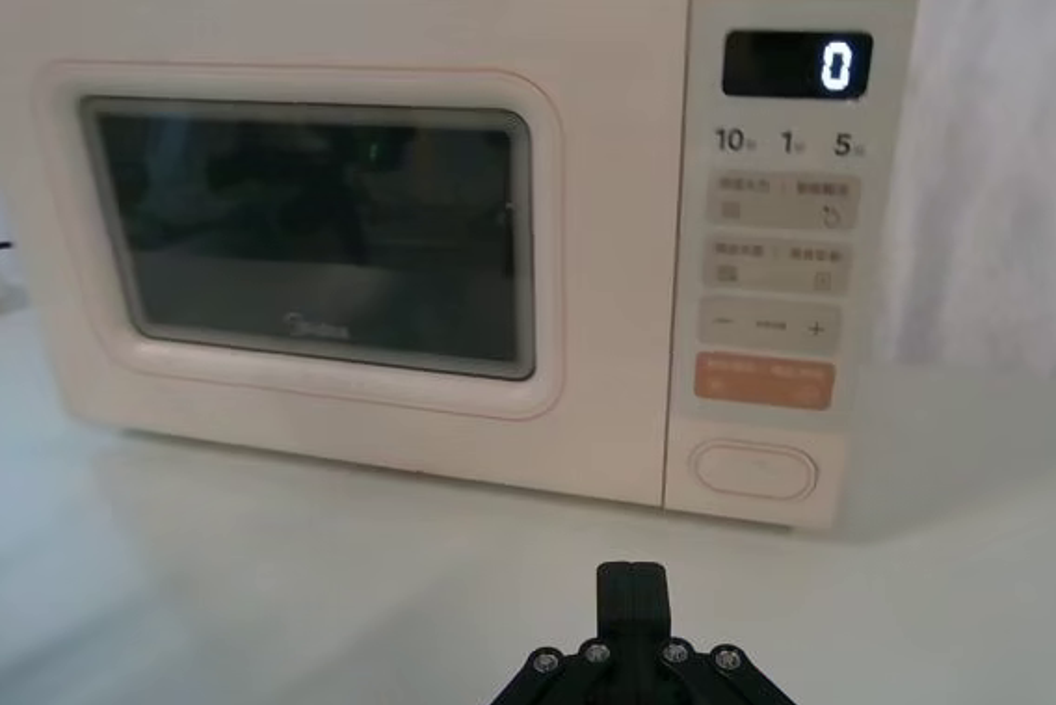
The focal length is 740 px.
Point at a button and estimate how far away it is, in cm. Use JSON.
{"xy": [753, 471], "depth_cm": 33.6}
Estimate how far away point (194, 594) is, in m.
0.32
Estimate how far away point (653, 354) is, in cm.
32.4
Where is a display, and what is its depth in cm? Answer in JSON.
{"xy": [766, 64], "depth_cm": 26.8}
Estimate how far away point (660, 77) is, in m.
0.28
